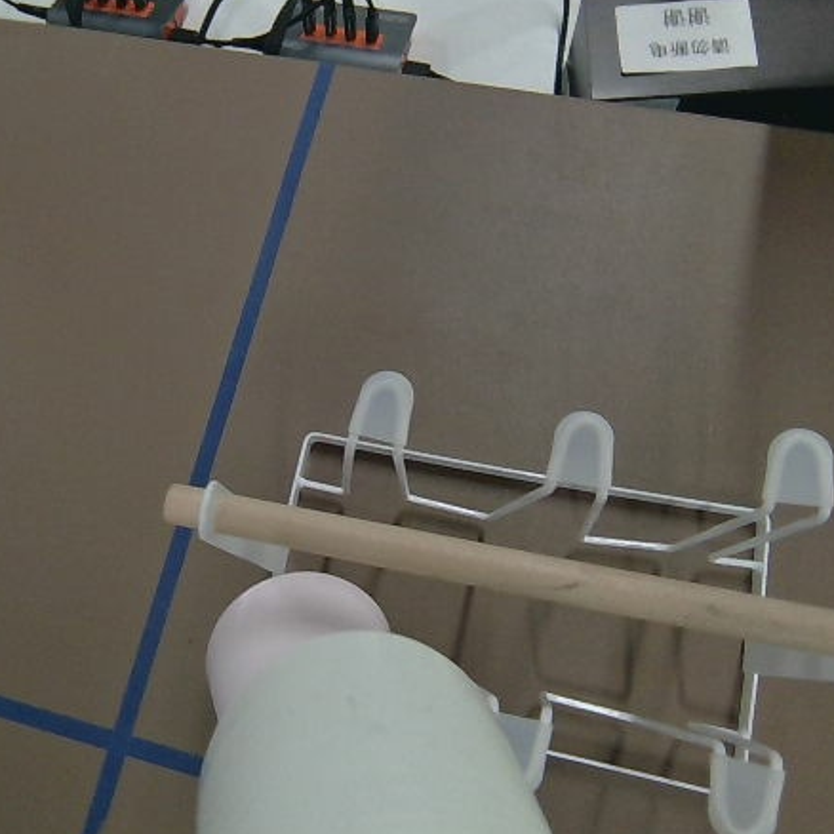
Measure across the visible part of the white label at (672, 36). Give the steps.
Actual size ≈ 8.0 cm
Opposite edges: (618, 41), (753, 31)
Size in pixels = √((753 − 618)² + (41 − 31)²) = 135 px
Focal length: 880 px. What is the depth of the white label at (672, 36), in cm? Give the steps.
Depth = focal length × actual size ÷ size in pixels = 880 × 8.0 ÷ 135 = 52.1 cm
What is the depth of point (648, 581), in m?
0.265
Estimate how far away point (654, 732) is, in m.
0.411
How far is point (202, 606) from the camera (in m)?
0.454
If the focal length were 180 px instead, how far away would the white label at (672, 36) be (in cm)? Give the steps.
Depth = focal length × actual size ÷ size in pixels = 180 × 8.0 ÷ 135 = 10.7 cm
